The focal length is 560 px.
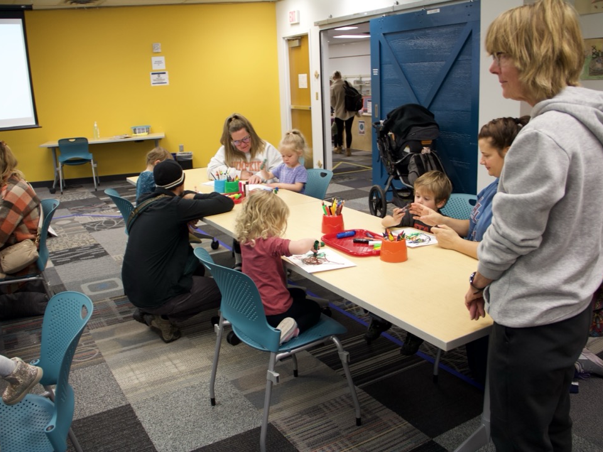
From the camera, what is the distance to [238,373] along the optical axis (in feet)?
9.62

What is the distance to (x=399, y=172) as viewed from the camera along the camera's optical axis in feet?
18.6

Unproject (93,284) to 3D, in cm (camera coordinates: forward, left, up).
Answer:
(434, 162, -46)

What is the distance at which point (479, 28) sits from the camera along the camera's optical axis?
5.15 meters

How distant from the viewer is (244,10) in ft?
29.5

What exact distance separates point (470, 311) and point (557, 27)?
81cm

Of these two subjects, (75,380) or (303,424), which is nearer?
(303,424)

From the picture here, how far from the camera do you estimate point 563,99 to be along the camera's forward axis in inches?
52.3

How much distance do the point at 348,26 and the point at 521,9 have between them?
6.37 meters

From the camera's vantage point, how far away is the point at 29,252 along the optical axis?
332cm

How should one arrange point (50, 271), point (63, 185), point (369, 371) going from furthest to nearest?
1. point (63, 185)
2. point (50, 271)
3. point (369, 371)

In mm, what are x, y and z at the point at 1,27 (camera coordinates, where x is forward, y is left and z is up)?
(7424, 4022, 2658)

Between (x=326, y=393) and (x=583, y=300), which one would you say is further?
(x=326, y=393)

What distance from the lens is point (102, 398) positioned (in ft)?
9.04

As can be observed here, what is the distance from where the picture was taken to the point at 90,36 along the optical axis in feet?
27.4

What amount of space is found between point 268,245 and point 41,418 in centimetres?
108

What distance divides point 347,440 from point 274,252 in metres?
0.85

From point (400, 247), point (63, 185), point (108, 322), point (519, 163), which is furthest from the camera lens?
point (63, 185)

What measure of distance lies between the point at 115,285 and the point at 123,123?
510cm

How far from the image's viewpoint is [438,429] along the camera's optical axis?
2.39 metres

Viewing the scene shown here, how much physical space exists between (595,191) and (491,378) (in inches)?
21.9

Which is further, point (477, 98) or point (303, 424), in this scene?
point (477, 98)

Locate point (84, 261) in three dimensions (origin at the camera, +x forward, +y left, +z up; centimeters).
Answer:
(493, 193, -32)
